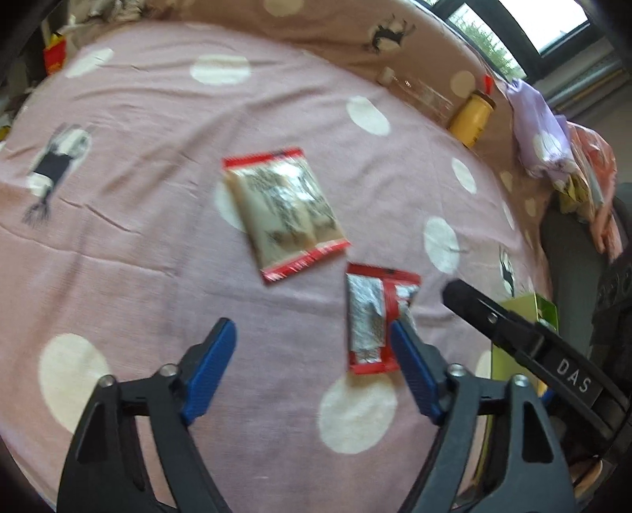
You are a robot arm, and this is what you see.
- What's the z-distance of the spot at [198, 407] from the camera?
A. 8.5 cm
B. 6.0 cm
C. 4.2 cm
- B.
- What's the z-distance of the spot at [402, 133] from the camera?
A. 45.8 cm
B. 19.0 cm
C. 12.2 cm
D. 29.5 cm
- D.
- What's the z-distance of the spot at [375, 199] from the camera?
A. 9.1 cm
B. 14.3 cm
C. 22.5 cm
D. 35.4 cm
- C.
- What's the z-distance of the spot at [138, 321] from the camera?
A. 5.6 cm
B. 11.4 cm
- B.
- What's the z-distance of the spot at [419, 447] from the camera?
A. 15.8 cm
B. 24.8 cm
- A.
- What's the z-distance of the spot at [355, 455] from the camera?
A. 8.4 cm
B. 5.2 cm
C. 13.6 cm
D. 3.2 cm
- C.
